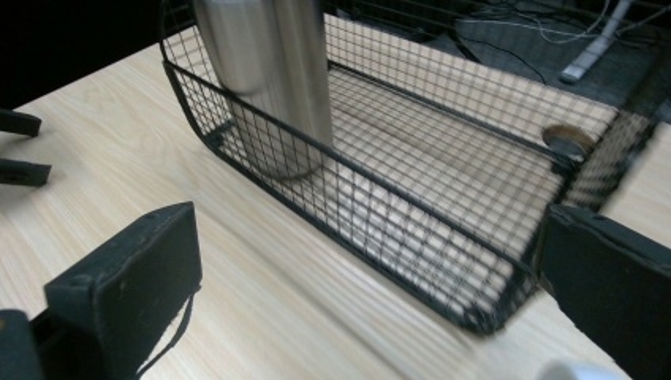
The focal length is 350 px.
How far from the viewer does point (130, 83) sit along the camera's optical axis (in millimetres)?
459

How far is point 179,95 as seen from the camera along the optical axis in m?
0.318

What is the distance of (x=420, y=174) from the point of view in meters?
0.326

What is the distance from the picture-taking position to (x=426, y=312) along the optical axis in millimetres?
244

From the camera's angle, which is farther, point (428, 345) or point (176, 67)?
point (176, 67)

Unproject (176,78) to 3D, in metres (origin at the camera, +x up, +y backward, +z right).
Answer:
(0.099, -0.305, -0.141)

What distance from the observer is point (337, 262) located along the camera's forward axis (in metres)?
0.273

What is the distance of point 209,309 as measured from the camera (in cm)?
25.4

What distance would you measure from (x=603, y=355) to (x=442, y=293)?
105 mm

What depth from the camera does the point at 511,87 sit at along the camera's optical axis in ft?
1.328

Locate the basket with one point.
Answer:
[356, 174]

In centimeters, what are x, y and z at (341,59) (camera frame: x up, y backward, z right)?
(17.9, -47.1, 0.8)

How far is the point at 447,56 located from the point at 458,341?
37.3 cm

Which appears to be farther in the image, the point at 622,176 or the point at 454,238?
the point at 454,238

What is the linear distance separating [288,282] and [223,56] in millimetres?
168

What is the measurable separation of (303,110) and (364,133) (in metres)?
0.116

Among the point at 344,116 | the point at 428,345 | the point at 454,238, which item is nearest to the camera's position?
the point at 428,345

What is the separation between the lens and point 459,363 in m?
0.222
